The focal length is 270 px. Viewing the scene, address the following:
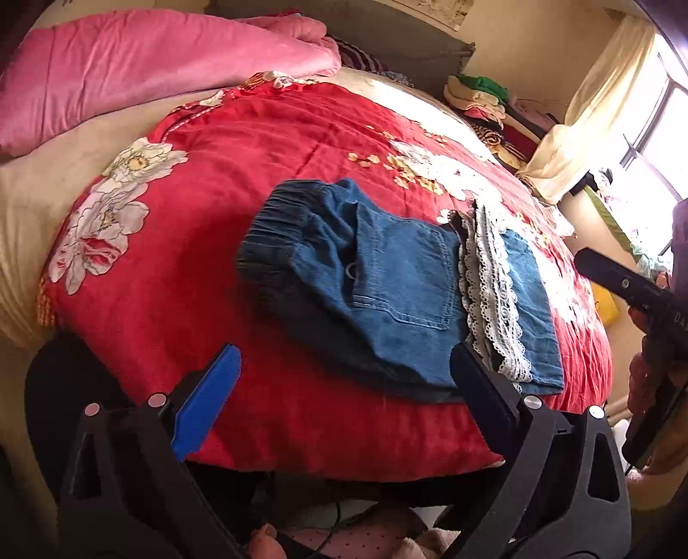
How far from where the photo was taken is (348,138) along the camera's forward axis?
0.354 meters

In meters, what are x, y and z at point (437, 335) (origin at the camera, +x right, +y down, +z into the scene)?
(0.072, 0.047, 0.191)

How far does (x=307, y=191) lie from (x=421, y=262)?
0.113 meters

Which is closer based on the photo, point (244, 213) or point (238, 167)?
point (244, 213)

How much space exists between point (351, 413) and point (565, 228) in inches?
68.70

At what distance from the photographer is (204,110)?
281 millimetres

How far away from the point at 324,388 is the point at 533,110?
7.819 feet

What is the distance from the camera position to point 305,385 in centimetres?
15.8

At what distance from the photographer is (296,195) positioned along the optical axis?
0.566ft

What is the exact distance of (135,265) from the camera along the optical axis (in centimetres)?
14.4

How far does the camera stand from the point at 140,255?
0.490ft

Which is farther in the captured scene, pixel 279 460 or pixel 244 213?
pixel 244 213

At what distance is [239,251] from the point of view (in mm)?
150

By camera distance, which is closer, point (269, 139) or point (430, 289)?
point (430, 289)

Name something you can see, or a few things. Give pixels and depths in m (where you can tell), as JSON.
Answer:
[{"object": "red floral bedspread", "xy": [258, 141], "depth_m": 0.292}, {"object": "white lace band", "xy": [489, 293]}]

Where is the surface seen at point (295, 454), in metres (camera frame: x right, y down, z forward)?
(-0.033, 0.122, 0.147)

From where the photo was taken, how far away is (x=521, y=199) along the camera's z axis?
0.578 m

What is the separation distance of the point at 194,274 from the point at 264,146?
0.671 ft
